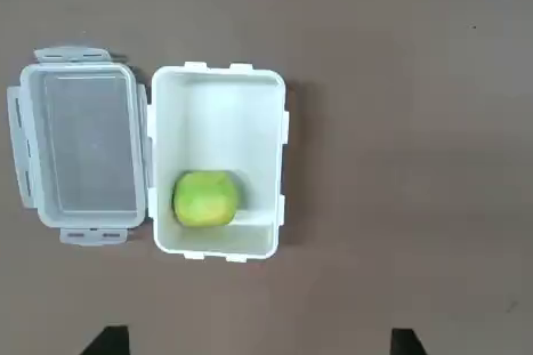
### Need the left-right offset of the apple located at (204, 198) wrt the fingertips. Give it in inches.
Left: 3.8 inches

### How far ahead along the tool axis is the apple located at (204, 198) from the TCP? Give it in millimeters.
About 382 millimeters

